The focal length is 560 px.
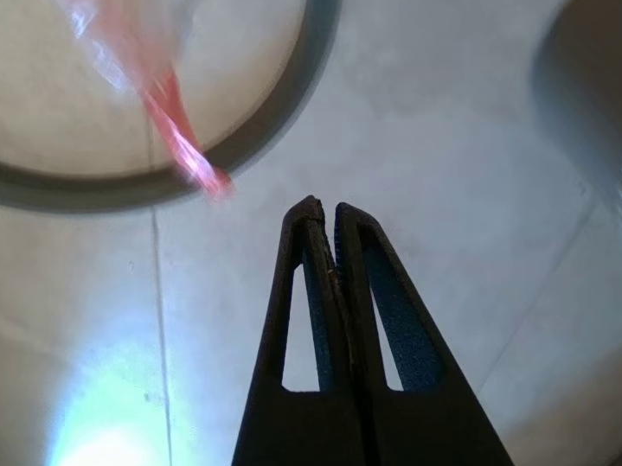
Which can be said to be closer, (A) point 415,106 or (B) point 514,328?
(A) point 415,106

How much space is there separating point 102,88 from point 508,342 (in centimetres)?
40.3

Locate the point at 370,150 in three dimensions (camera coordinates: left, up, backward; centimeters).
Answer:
(-3.6, 5.1, -34.7)

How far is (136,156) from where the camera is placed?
1.051ft

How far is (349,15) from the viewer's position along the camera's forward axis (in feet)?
0.93

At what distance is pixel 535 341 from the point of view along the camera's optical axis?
515 millimetres

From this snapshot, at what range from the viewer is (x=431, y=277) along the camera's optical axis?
1.431 feet

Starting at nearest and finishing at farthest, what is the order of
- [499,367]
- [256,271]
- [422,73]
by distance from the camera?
[422,73] → [256,271] → [499,367]

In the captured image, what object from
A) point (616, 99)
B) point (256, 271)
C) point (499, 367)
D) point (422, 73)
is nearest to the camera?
point (616, 99)

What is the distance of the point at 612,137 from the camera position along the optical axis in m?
0.24

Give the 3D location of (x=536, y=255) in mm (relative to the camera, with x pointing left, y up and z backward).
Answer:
(-176, -18, -439)

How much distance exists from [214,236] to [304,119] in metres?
0.10

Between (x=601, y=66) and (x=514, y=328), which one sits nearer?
(x=601, y=66)

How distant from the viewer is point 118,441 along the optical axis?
1.664ft

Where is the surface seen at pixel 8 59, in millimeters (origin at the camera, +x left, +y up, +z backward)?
(151, 87, -270)

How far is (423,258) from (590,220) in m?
0.13

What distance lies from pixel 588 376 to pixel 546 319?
0.14 m

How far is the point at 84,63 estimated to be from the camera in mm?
281

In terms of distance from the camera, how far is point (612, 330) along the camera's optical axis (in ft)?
1.75

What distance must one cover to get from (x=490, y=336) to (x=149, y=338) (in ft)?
0.97

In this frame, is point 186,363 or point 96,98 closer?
point 96,98

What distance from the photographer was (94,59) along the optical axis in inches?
11.05

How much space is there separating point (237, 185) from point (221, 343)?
5.98 inches
